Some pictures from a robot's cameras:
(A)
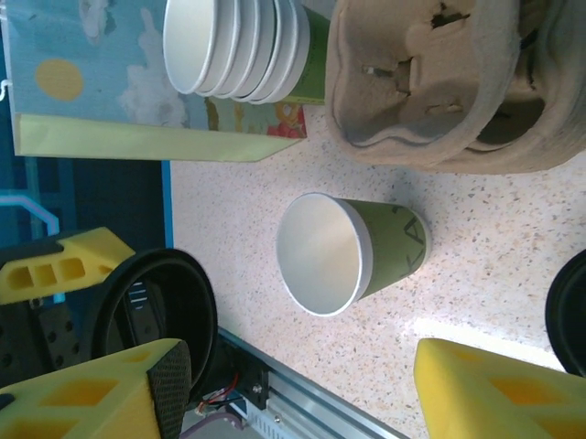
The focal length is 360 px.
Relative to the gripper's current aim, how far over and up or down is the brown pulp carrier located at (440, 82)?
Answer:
Right: 7.6 cm, up: 5.5 cm.
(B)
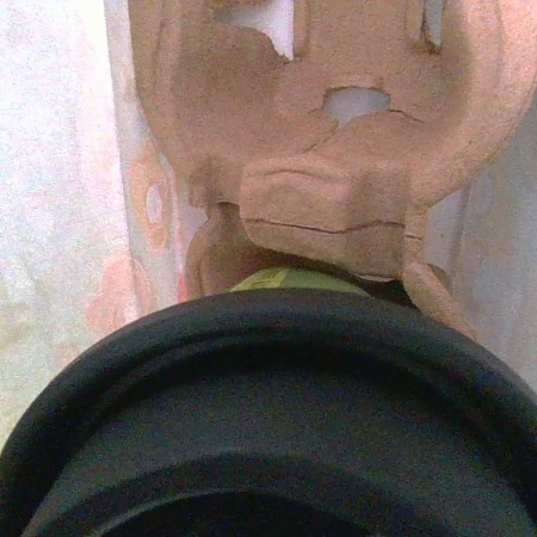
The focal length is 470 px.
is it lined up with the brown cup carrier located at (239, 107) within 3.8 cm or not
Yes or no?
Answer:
No.
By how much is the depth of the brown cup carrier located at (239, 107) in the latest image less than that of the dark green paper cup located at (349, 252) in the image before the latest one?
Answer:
17.4 cm.
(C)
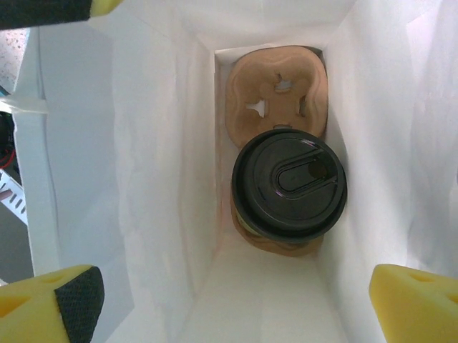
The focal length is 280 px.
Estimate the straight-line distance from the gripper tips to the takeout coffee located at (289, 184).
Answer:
About 11.9 cm.
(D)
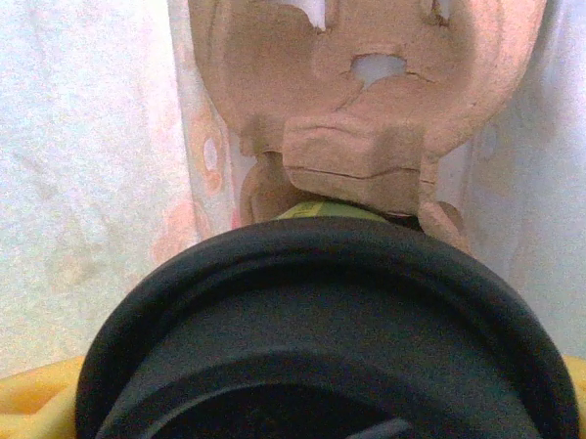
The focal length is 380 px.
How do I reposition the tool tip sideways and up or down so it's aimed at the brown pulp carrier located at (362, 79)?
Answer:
Right: 1.7 cm, up: 5.5 cm.
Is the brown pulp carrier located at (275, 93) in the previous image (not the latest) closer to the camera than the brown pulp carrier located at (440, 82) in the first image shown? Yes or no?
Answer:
No.
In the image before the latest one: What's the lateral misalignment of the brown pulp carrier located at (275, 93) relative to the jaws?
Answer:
Right: 4.8 cm.
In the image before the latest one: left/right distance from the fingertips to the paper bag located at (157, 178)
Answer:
Left: 4.8 cm.
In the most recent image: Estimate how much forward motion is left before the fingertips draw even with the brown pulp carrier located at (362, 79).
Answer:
About 9.0 cm.
